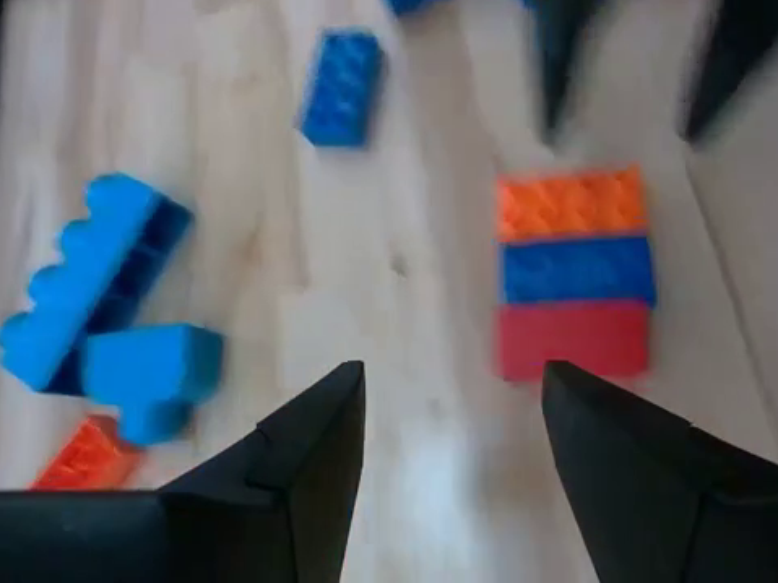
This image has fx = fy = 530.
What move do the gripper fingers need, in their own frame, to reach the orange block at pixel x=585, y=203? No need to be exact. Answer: Right: 3 inches; up: 1 inch; forward: 6 inches
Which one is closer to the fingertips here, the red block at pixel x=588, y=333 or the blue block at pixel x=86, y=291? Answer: The red block
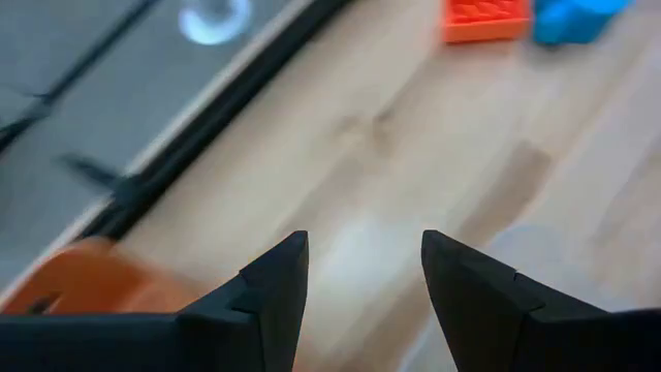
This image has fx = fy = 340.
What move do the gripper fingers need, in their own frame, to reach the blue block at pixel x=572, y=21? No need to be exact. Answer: Right: 7 inches; up: 4 inches; forward: 7 inches
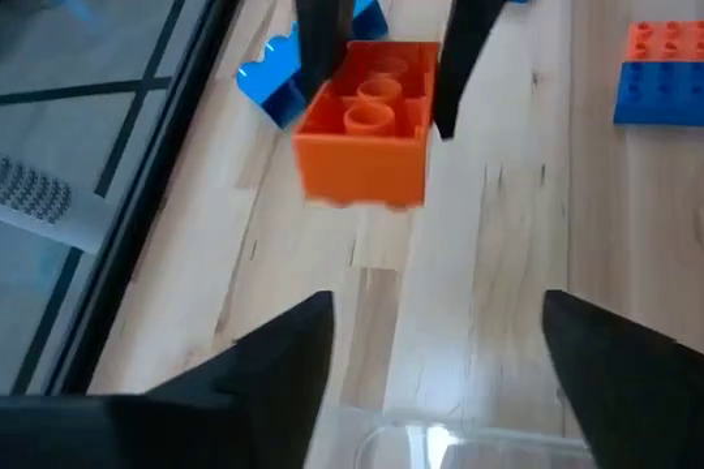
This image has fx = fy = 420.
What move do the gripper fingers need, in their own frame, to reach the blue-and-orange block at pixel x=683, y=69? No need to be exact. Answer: Right: 6 inches; up: 3 inches; forward: 7 inches
